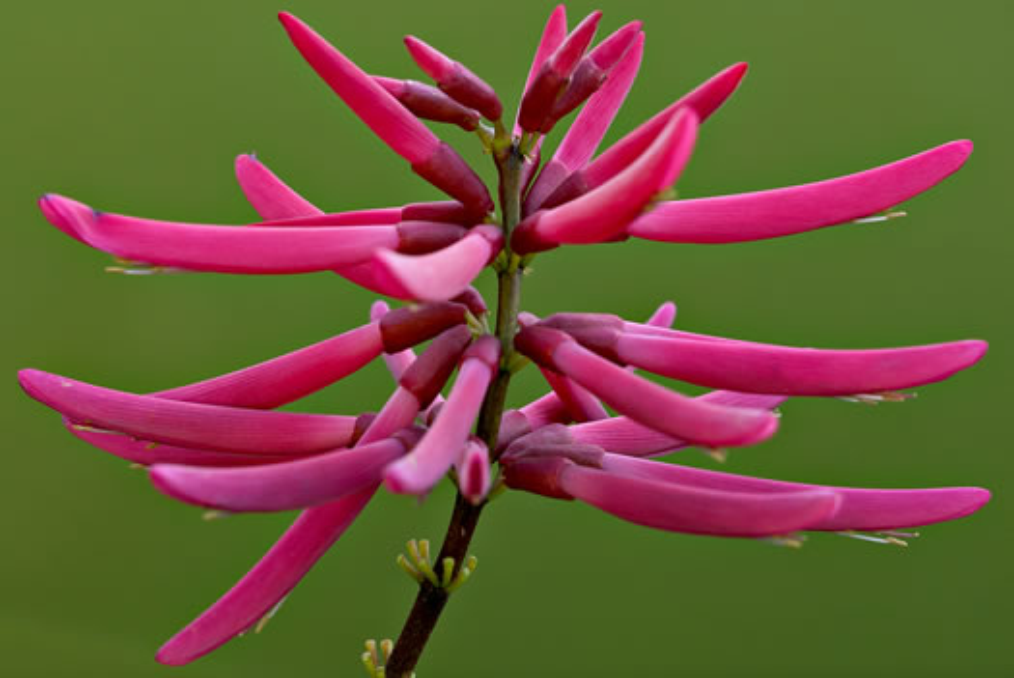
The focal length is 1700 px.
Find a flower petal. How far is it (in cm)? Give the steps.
Position in the image: (850, 497)
Edge pixels: (603, 466), (978, 508)
Apparent size = √((978 - 603)² + (508 - 466)²) = 377 px
Physical size ≈ 4.3 cm
Depth = focal length × physical size / apparent size = 1700 × 4.3 / 377 = 19.4 cm
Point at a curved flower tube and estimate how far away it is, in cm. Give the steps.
Position in the image: (798, 203)
Edge pixels: (628, 234), (964, 161)
Apparent size = √((964 - 628)² + (234 - 161)²) = 344 px
Physical size ≈ 3.8 cm
Depth = focal length × physical size / apparent size = 1700 × 3.8 / 344 = 18.8 cm
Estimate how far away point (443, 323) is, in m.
0.20
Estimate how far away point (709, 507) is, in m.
0.17
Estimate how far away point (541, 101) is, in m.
0.20
